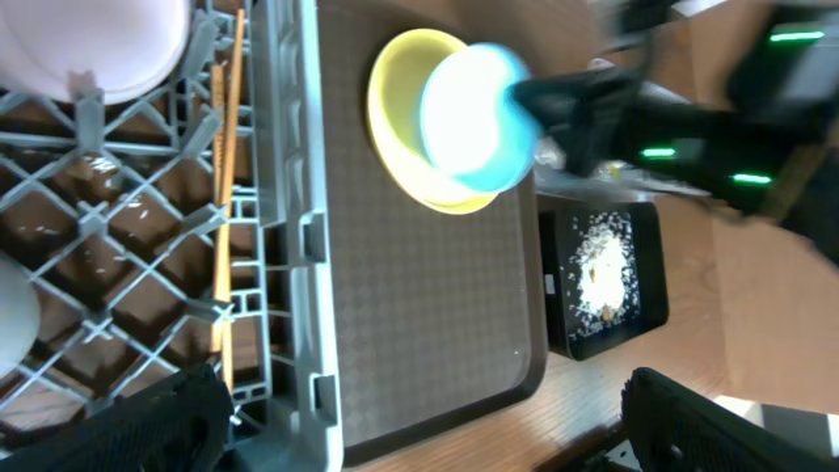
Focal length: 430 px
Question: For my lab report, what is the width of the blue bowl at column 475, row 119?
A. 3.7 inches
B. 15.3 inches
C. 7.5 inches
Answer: A. 3.7 inches

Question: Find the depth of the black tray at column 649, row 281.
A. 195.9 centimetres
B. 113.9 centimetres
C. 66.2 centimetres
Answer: C. 66.2 centimetres

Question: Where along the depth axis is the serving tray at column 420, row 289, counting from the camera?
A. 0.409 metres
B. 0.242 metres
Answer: A. 0.409 metres

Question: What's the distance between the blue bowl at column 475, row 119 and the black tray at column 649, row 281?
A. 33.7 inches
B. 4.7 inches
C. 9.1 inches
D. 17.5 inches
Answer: D. 17.5 inches

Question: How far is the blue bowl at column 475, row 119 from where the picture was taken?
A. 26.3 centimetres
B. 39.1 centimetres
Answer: B. 39.1 centimetres

